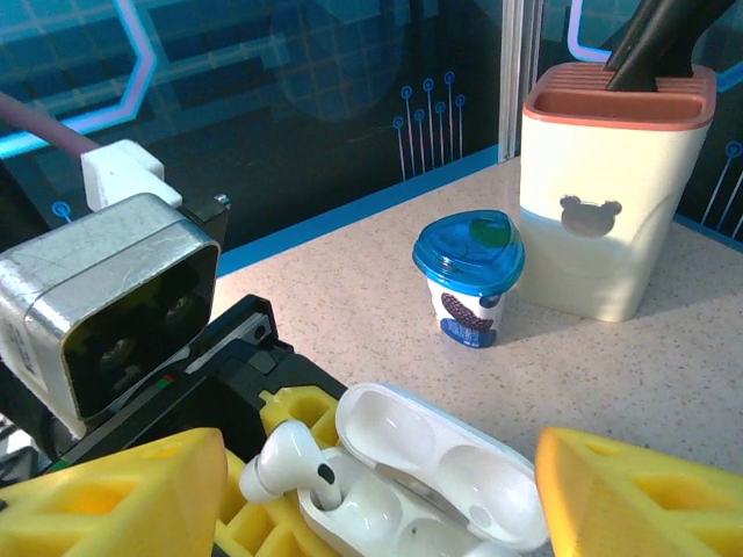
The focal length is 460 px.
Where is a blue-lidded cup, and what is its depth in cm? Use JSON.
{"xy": [470, 279], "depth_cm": 37.6}
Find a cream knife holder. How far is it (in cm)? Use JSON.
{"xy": [612, 186], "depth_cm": 35.6}
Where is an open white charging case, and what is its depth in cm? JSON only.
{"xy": [435, 487], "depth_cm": 11.4}
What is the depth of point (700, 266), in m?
0.485
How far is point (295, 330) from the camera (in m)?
0.499
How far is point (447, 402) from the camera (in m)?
0.403
